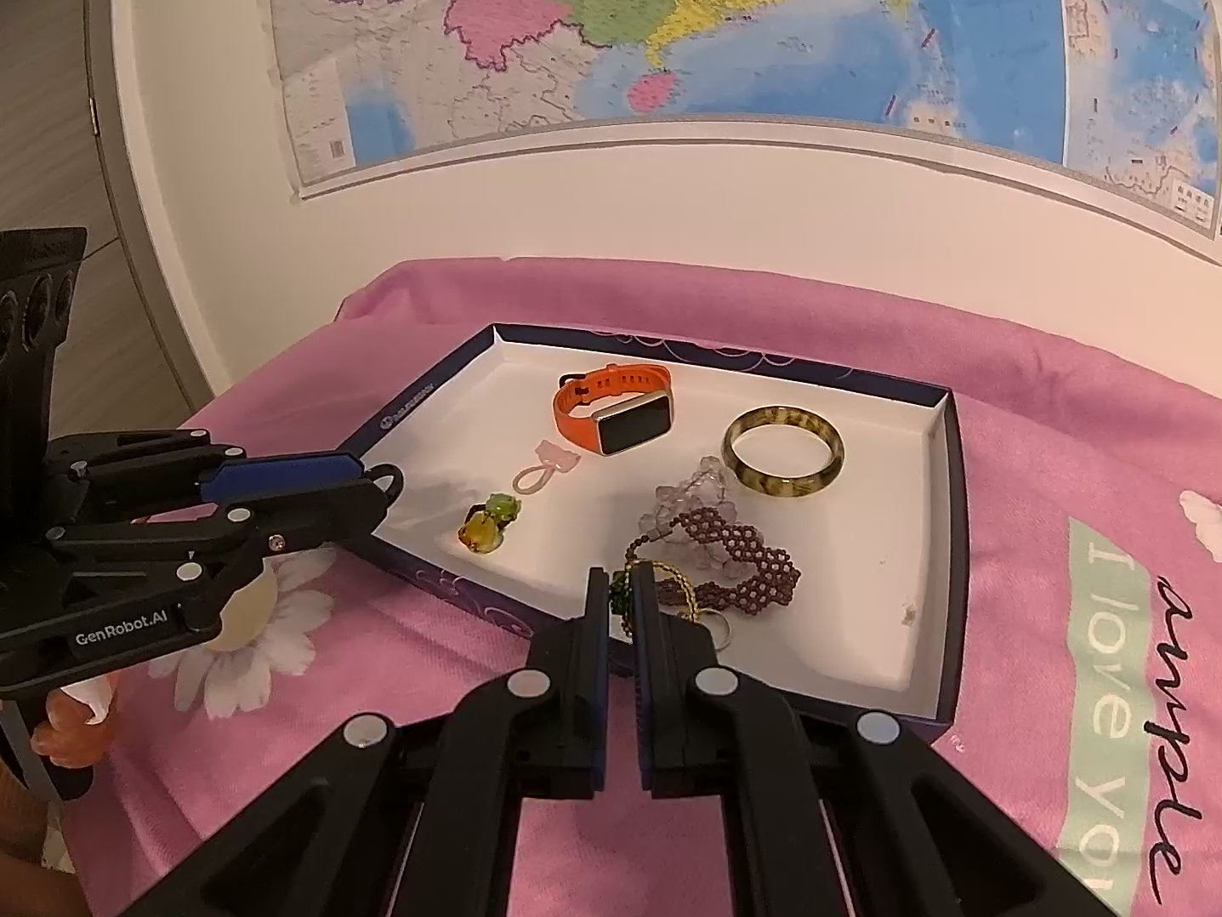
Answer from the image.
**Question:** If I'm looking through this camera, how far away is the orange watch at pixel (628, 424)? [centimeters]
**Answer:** about 26.6 cm

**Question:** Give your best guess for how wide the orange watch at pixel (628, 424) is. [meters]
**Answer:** about 0.062 m

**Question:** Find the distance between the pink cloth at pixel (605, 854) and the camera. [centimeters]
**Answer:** about 12.7 cm

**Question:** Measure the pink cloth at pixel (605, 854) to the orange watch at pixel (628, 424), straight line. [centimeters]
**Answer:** about 19.7 cm

